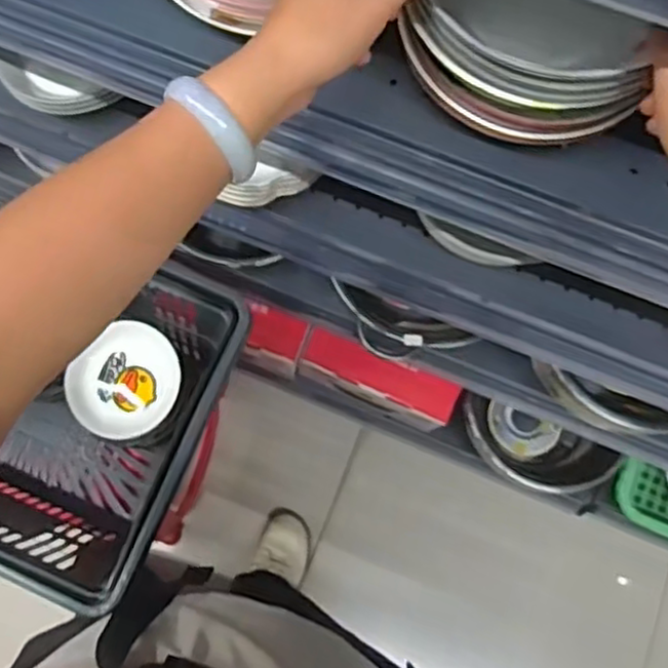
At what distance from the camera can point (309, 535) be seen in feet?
4.21

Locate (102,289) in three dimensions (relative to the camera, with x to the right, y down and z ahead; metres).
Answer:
(-0.108, -0.020, 0.328)

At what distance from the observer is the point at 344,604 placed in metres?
1.29

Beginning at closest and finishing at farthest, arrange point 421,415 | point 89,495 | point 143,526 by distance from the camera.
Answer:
point 143,526 < point 89,495 < point 421,415

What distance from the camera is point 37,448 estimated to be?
878 mm

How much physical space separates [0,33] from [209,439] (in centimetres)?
74.9

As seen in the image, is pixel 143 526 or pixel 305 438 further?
pixel 305 438

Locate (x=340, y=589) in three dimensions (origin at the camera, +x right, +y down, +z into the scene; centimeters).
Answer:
(0.6, 44.3, 129.6)

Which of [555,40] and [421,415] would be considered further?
[421,415]

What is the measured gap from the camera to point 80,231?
311 mm

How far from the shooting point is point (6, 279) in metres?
0.30

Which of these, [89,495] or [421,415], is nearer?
[89,495]

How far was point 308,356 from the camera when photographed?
1088 mm

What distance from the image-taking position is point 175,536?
4.054 ft

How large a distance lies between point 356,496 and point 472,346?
51.4cm

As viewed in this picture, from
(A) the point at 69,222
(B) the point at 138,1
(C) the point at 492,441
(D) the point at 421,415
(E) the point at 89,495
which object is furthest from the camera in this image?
(C) the point at 492,441

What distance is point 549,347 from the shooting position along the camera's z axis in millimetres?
955

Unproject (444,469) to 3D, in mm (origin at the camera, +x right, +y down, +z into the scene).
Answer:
(188, 233, 1297)

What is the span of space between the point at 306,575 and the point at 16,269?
1088mm

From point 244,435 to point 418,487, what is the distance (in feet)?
1.09

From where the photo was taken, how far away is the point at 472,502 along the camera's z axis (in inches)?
50.75

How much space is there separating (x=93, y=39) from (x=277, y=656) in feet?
1.65
